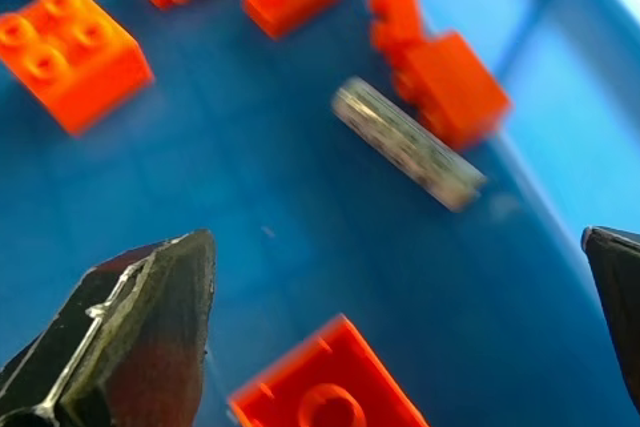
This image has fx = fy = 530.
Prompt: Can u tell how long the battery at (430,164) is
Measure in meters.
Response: I'd guess 0.050 meters.

